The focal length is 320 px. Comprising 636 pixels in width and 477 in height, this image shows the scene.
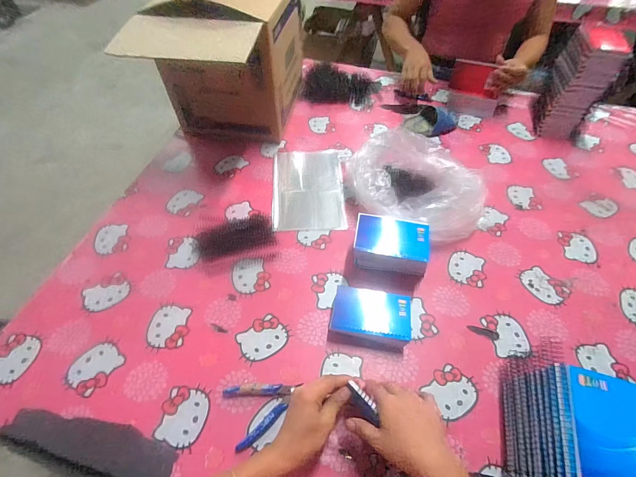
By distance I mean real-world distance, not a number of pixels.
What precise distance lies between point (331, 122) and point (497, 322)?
68.8 cm

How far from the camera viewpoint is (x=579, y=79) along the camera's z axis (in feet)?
2.698

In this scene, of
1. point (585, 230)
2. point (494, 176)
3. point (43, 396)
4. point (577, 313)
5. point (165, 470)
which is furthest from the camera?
point (494, 176)

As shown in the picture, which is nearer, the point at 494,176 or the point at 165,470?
the point at 165,470

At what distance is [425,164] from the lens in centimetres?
73.9

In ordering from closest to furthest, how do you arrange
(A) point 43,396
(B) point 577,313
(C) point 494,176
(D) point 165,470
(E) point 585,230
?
(D) point 165,470 → (A) point 43,396 → (B) point 577,313 → (E) point 585,230 → (C) point 494,176

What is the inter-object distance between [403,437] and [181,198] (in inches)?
26.57

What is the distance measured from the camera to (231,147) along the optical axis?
888 millimetres

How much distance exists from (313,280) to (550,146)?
79.7cm

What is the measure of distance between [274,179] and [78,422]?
59.7cm

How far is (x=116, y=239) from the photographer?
0.711 metres

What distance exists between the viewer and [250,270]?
65.9 cm

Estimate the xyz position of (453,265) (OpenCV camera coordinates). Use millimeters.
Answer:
(280, 56, 668)

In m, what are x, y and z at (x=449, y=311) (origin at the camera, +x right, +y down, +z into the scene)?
(0.248, 0.138, 0.608)

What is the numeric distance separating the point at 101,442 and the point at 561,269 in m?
0.884

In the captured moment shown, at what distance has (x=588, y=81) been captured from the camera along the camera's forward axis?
824mm

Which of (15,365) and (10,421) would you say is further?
(15,365)

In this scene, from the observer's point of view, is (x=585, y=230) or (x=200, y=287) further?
(x=585, y=230)

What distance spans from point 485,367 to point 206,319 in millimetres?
498

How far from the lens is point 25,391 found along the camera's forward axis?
520 mm

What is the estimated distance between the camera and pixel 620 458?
1.149 ft

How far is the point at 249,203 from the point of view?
30.25 inches

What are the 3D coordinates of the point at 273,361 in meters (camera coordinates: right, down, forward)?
(-0.077, 0.211, 0.554)
